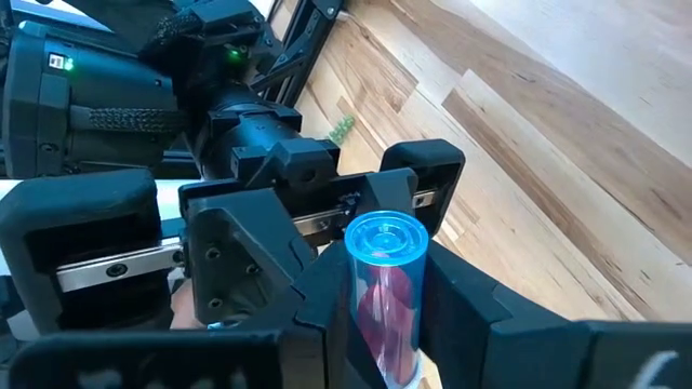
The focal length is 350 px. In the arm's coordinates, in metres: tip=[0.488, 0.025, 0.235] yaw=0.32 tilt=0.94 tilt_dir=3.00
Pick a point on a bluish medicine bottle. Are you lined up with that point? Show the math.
Bluish medicine bottle: at (384, 280)
Going straight down, the gripper lands at: (614, 221)
Error right in the image ≈ 0.016 m (as if seen from straight overhead; perspective puts the point's pixel left of the landing spot)
Error up in the image ≈ -0.003 m
Image right, in the arm's axes = (cos(yaw), sin(yaw)) = (cos(0.32), sin(0.32)) = (0.949, 0.315)
Image up, in the arm's axes = (-sin(yaw), cos(yaw)) = (-0.315, 0.949)
Move = error right × image right + error up × image up = 0.016 × (0.949, 0.315) + (-0.003) × (-0.315, 0.949) = (0.016, 0.002) m
Target = tip + move = (0.488, 0.025) + (0.016, 0.002) = (0.504, 0.027) m
Length of the move = √(0.016² + 0.002²) = 0.016 m
Lined up (within 0.02 m)? 0.016 < 0.02, so yes
